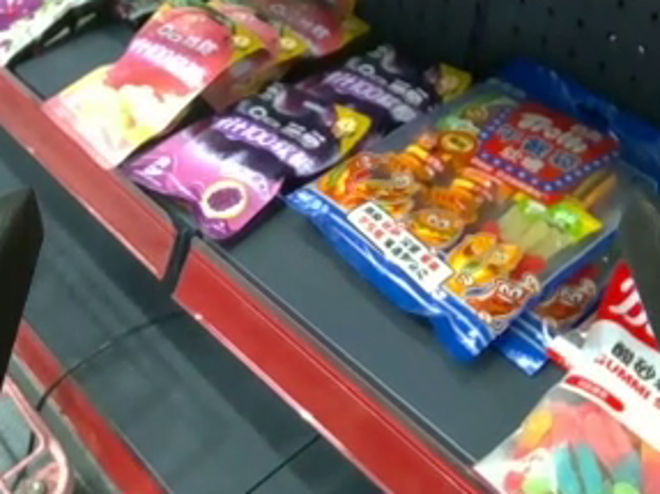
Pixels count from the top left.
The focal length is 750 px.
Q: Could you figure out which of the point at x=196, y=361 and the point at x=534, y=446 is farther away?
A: the point at x=196, y=361
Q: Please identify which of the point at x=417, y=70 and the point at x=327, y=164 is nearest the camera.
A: the point at x=327, y=164
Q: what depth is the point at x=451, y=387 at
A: 419 mm
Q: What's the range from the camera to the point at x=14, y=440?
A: 911 mm
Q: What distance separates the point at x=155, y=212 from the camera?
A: 511 mm
